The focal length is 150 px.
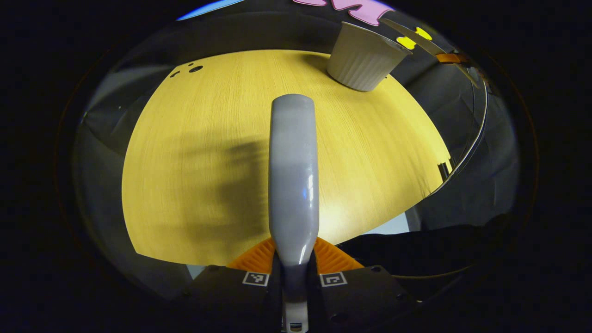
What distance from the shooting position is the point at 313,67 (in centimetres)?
29.1

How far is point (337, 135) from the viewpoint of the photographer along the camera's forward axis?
228 mm

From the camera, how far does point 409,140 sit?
0.879ft

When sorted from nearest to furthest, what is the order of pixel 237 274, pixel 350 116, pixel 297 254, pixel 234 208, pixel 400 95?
pixel 237 274 < pixel 297 254 < pixel 234 208 < pixel 350 116 < pixel 400 95

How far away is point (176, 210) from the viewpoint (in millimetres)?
150

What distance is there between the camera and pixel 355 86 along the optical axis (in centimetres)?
27.9

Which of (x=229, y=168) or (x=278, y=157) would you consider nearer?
(x=278, y=157)

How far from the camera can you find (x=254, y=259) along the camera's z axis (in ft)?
0.28

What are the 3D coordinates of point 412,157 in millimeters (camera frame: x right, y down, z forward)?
(260, -28, 252)

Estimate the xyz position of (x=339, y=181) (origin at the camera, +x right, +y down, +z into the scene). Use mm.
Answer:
(64, 20, 206)

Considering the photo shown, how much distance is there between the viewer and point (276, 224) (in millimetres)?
95

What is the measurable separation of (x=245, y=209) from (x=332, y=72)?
0.38 meters

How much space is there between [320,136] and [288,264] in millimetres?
198

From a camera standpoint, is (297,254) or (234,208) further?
(234,208)

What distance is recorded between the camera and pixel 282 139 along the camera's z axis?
0.11 m

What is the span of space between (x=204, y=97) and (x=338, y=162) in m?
0.27

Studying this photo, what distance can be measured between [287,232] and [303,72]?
351mm

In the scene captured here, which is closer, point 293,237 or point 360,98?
point 293,237

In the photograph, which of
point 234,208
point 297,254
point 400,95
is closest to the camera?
point 297,254

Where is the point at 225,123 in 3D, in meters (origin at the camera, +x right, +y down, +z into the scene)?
(-0.106, -0.078, 0.198)

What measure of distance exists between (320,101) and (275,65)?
17.0 cm

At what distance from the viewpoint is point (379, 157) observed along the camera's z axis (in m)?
0.23

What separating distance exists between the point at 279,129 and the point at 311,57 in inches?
15.86
